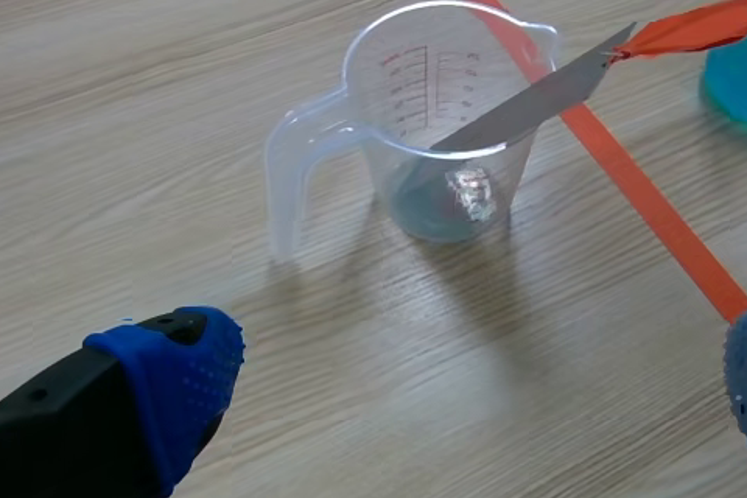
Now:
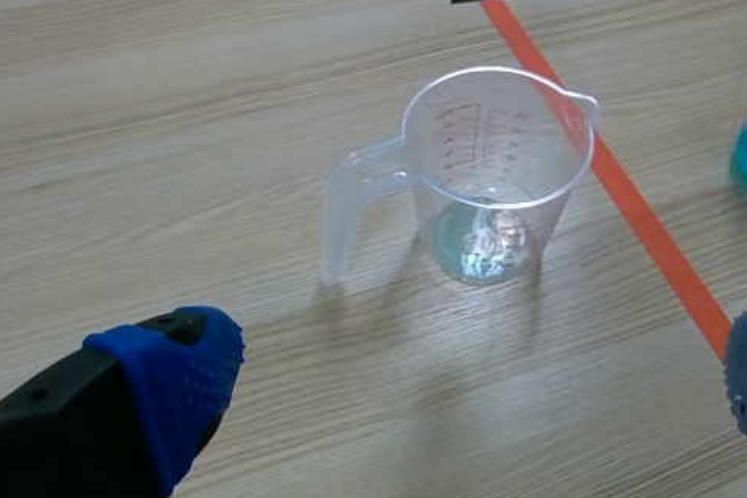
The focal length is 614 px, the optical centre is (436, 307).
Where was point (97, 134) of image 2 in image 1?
[2, 121]
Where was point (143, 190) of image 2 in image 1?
[63, 179]
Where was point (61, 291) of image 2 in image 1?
out of view
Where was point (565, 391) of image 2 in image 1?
[549, 350]
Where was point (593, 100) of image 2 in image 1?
[551, 28]
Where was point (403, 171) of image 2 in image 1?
[350, 127]
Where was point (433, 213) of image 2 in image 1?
[389, 172]
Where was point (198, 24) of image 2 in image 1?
out of view
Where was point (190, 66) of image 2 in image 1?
[101, 35]
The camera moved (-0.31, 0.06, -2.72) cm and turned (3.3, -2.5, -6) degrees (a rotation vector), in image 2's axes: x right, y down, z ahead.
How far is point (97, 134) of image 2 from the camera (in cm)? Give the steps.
In image 1: (2, 121)
Lens distortion: small
Without the rotation = (2, 121) rotated by (-3.3, 2.5, 6) degrees = (67, 123)
Disparity in x = 67 - 97 = -30 px
Pixels from centre = 67 - 436 = -369 px
Depth = (focal length * move right - pixels from centre * move ahead) / disparity = (614 * (-0.31) - (-369) * (-2.72)) / (-30) = (-190.34 - 1003.68) / (-30) = -1194.02 / (-30) = 39.8 cm
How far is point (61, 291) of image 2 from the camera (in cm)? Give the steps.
In image 1: out of view, so can't triangulate
Depth: about 33.4 cm
